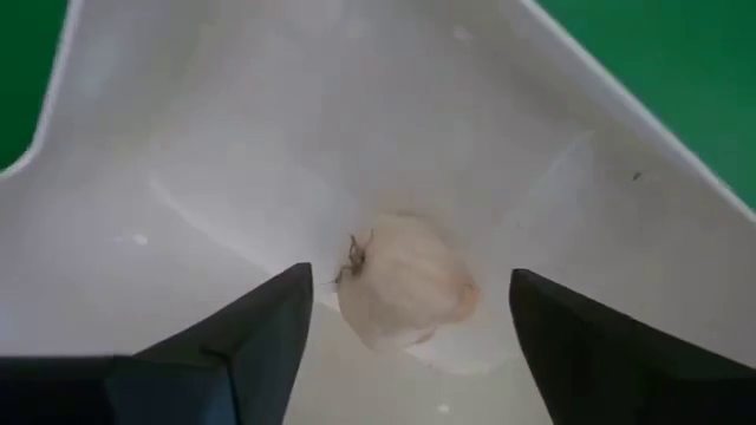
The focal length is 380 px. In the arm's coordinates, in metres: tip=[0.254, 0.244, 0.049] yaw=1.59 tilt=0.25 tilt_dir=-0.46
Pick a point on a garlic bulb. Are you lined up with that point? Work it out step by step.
Garlic bulb: at (408, 288)
Where the gripper would land: (420, 200)
Gap right in the picture ≈ -0.002 m
Gap up in the picture ≈ -0.022 m
Picture right, in the arm's axes = (cos(yaw), sin(yaw)) = (cos(1.59), sin(1.59)) = (-0.019, 1.000)
Picture up, in the arm's axes = (-sin(yaw), cos(yaw)) = (-1.000, -0.019)
Move = gap right * picture right + gap up * picture up = -0.002 * (-0.019, 1.000) + (-0.022) * (-1.000, -0.019) = (0.022, -0.002) m
Goal = tip + move = (0.254, 0.244) + (0.022, -0.002) = (0.276, 0.242) m
Length of the move = sqrt(0.022^2 + (-0.002)^2) = 0.022 m
Lined up (within 0.02 m)? 0.022 >= 0.02, so no
